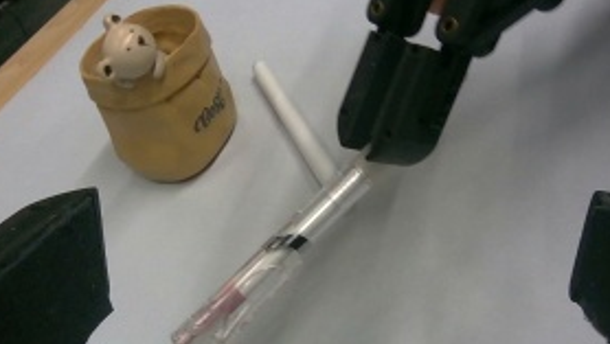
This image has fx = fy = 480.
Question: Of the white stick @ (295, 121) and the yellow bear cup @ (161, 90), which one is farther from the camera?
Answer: the white stick

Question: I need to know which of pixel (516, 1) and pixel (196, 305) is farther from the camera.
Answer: pixel (196, 305)

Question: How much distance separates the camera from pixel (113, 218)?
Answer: 0.292 m

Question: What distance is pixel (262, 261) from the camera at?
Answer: 0.156 m

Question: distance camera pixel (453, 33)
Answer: 0.139 m

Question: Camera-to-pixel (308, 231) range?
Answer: 0.158 m

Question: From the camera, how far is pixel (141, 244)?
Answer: 0.273 m

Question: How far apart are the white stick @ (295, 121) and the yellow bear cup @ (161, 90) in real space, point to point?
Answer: 0.084 m

